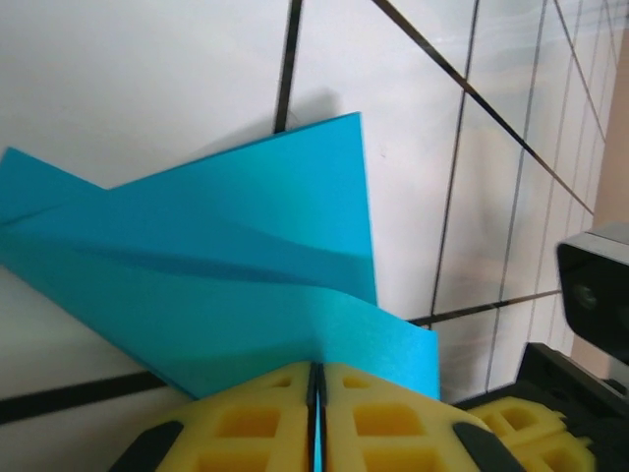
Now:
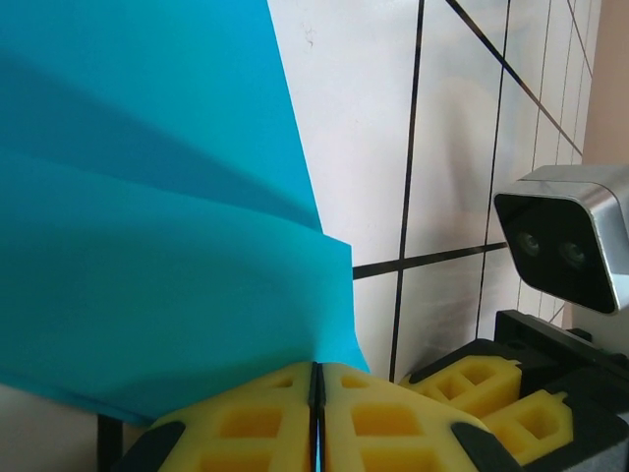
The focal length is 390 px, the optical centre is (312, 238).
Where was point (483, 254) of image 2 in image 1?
[496, 309]
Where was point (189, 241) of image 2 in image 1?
[301, 308]
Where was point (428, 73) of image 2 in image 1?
[463, 163]
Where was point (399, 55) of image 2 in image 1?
[442, 154]
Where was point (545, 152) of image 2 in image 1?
[558, 216]
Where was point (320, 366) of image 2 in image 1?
on the gripper
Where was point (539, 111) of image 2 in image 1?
[553, 180]
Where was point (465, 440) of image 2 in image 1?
on the gripper
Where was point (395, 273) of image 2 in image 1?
[426, 327]
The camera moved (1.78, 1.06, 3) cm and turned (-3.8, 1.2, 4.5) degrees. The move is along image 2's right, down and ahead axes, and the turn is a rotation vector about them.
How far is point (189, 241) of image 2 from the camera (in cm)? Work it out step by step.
Match in image 1: (301, 308)
Lens distortion: small
Without the rotation = (301, 308) rotated by (3.8, -1.2, -4.5) degrees = (297, 283)
Shift in x = 297 - 189 = 108 px
Pixels from centre = 297 - 312 = -15 px
Depth = (focal length * move right - pixels from centre * move ahead) / shift = (390 * 1.78 - (-15) * 3) / 108 = (694.2 - (-45)) / 108 = 739.2 / 108 = 6.8 cm
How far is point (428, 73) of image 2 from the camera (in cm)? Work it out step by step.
Match in image 1: (463, 163)
Lens distortion: small
Without the rotation = (463, 163) rotated by (3.8, -1.2, -4.5) degrees = (449, 125)
Shift in y = 125 - 73 = 52 px
Pixels from centre = 125 - 238 = -113 px
Depth = (focal length * move down - pixels from centre * move ahead) / shift = (390 * 1.06 - (-113) * 3) / 52 = (413.4 - (-339)) / 52 = 752.4 / 52 = 14.5 cm
